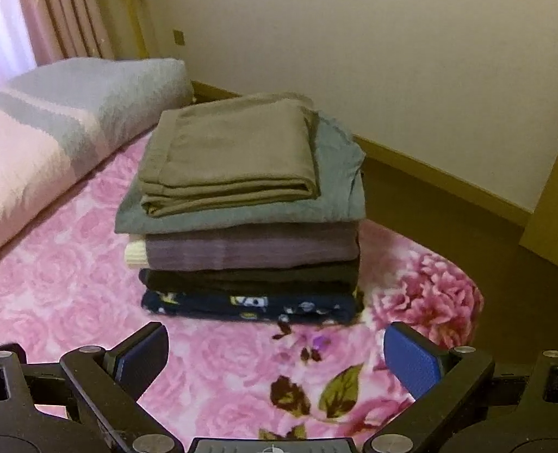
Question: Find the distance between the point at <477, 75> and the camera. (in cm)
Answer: 123.1

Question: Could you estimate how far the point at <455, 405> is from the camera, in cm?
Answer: 6.9

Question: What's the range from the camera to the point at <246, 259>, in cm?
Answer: 52.8

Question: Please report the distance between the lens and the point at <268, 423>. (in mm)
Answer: 472

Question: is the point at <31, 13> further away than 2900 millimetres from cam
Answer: No

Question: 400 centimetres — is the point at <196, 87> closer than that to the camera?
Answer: Yes

